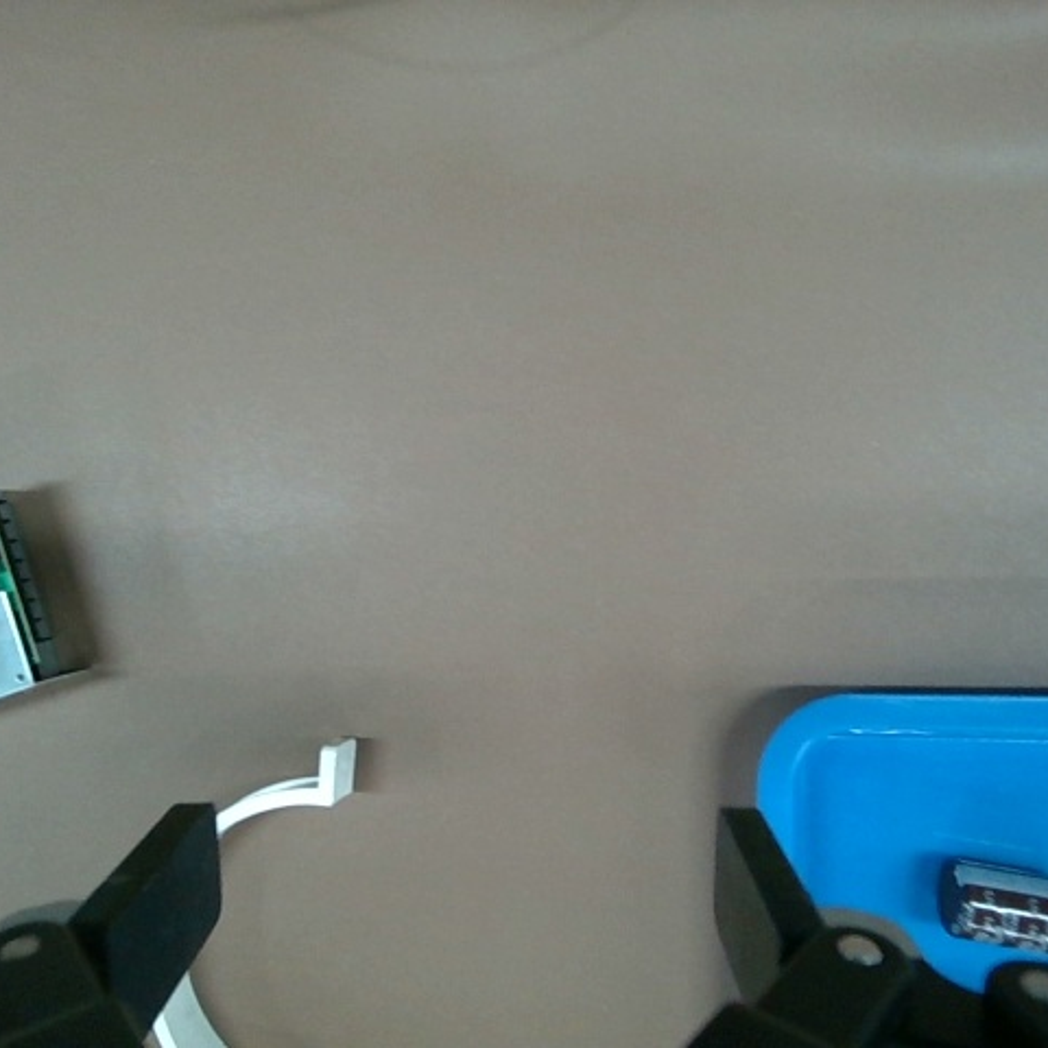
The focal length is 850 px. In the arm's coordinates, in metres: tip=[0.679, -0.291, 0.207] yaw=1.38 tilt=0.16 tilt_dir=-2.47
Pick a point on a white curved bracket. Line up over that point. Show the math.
White curved bracket: at (306, 791)
Spot straight below the gripper: (555, 679)
Gap right in the image ≈ -0.107 m
Gap up in the image ≈ -0.045 m
Image right, in the arm's axes = (cos(yaw), sin(yaw)) = (cos(1.38), sin(1.38)) = (0.190, 0.982)
Image up, in the arm's axes = (-sin(yaw), cos(yaw)) = (-0.982, 0.190)
Move = gap right × image right + gap up × image up = -0.107 × (0.190, 0.982) + (-0.045) × (-0.982, 0.190) = (0.024, -0.114) m
Goal = tip + move = (0.679, -0.291) + (0.024, -0.114) = (0.703, -0.405) m
Length of the move = √(0.024² + (-0.114)²) = 0.116 m
Lined up before the move (within 0.02 m)? 0.116 ≥ 0.02, so no
